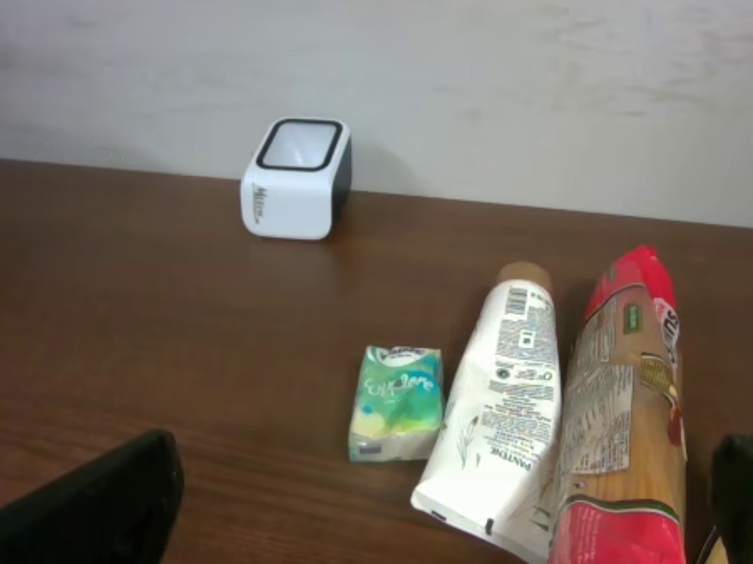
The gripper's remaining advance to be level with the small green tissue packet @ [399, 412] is 16 cm.
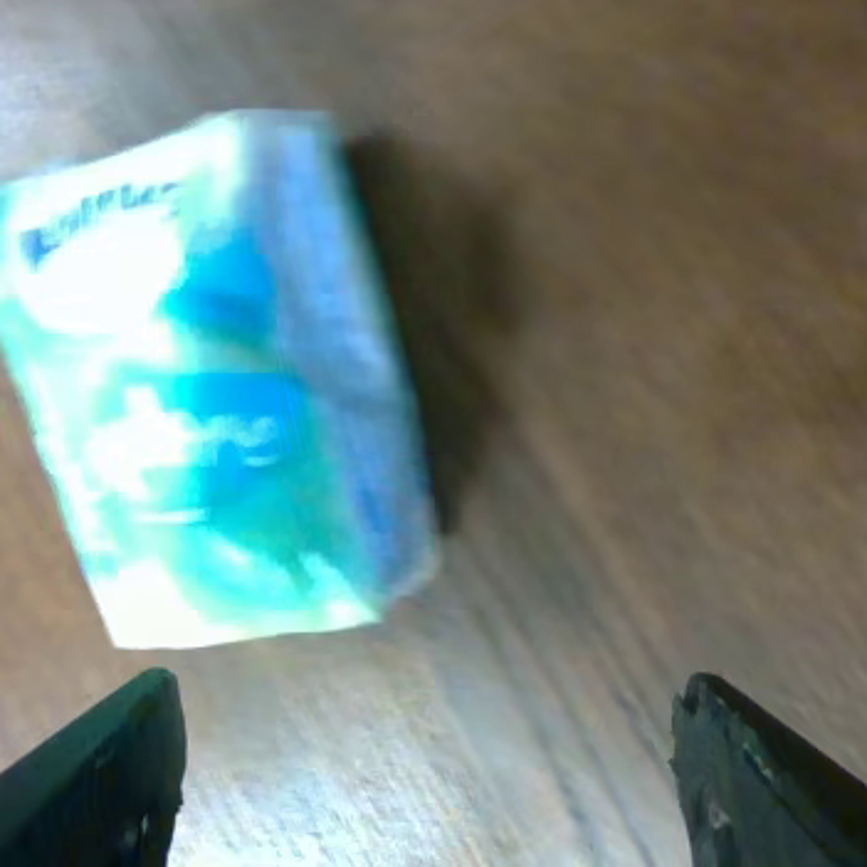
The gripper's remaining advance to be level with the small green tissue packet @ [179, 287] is 3 cm.
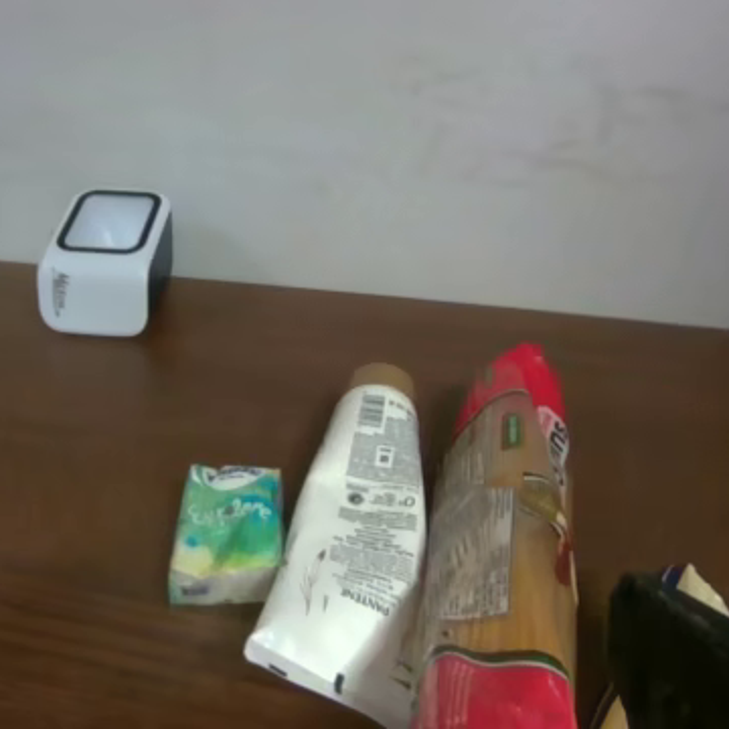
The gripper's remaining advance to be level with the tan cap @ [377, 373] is 29 cm.
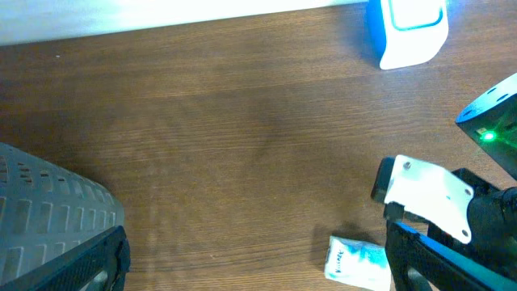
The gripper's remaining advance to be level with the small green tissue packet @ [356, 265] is 16 cm.
